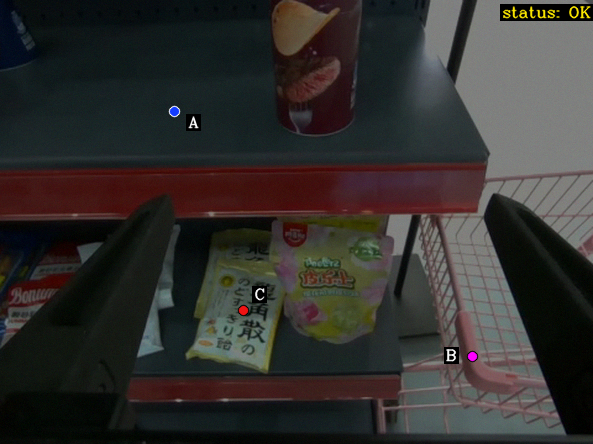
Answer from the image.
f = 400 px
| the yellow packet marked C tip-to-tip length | 17.7 cm |
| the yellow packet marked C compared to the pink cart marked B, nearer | the pink cart |
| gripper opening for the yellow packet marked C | 11.7 cm |
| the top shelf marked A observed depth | 35.9 cm |
